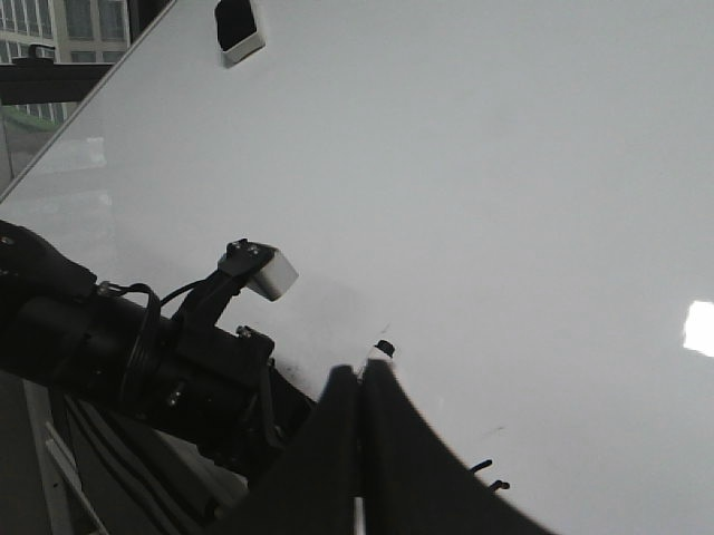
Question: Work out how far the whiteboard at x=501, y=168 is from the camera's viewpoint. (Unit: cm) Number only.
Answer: 43.6

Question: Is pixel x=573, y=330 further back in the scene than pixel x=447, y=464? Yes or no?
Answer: yes

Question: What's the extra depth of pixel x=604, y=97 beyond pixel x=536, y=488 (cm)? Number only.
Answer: 11.2

